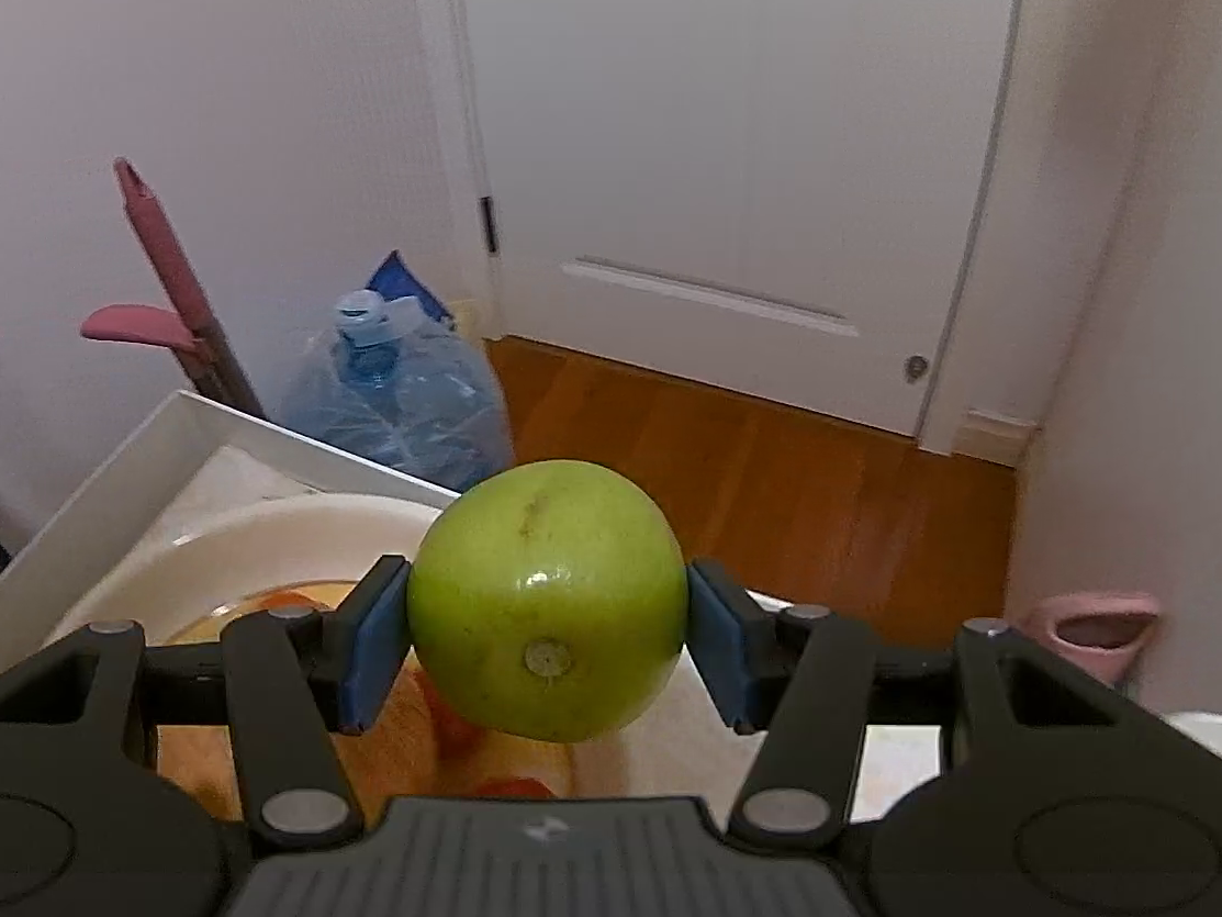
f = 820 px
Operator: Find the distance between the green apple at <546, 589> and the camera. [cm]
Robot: 11.2cm
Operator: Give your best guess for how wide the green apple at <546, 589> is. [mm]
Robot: 43mm
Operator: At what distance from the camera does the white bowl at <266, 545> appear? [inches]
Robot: 10.6in
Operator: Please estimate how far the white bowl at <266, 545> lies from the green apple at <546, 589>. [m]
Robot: 0.186m
